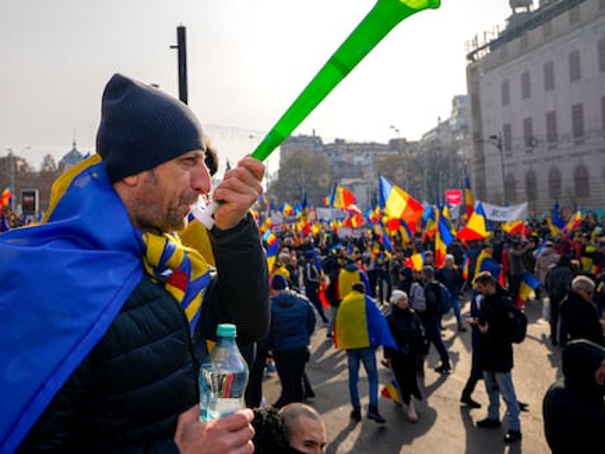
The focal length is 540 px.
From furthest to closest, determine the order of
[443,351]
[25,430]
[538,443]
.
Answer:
[443,351]
[538,443]
[25,430]

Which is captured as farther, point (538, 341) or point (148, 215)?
point (538, 341)

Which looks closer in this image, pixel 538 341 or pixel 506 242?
pixel 538 341

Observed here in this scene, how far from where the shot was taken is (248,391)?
6634 mm

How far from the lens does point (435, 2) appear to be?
5.19 feet

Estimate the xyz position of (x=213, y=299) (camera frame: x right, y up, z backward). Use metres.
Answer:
(-0.31, -0.25, -1.88)

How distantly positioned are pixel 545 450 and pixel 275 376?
4725 millimetres

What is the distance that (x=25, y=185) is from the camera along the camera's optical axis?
62418 mm

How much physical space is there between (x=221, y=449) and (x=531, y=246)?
1458 centimetres

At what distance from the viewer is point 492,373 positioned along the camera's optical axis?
24.0ft

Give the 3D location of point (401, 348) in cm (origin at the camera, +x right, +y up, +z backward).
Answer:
(139, -171, -788)

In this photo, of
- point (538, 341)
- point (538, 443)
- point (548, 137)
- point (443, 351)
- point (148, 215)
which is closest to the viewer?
point (148, 215)

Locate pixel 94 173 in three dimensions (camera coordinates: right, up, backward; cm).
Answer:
(-64, 16, -164)

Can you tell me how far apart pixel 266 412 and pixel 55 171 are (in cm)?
8188

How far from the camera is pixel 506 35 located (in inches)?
1985

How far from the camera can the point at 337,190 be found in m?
21.2

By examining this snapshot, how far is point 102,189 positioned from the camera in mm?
1585

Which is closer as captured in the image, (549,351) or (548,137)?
(549,351)

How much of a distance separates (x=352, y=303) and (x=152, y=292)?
6638mm

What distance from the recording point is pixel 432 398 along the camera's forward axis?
340 inches

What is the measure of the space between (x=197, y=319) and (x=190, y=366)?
0.57ft

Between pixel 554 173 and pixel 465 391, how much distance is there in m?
40.8

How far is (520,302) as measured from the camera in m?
13.1
